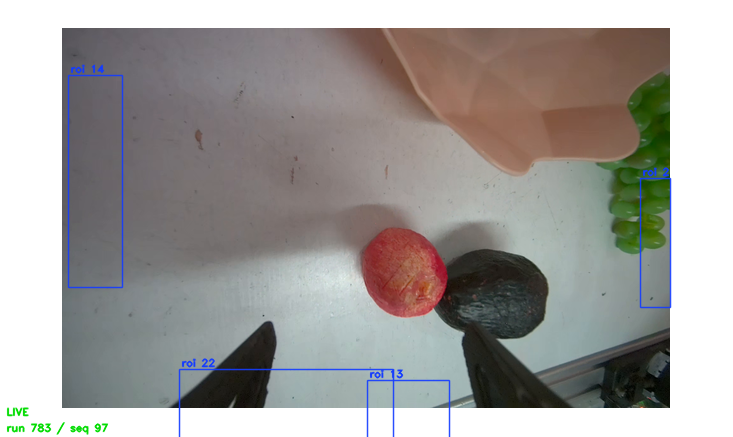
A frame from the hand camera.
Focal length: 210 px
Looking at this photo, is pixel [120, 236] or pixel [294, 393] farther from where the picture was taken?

pixel [294, 393]

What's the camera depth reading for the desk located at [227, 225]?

about 14 cm

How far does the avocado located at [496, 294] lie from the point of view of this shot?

about 15 cm

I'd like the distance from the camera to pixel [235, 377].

about 7 cm

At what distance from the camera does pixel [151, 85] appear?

about 12 cm

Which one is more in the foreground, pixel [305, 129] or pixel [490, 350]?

pixel [490, 350]

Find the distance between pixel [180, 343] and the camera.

about 14 cm

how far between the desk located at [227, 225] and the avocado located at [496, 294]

about 19 cm

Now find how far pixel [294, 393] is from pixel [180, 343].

about 9 cm

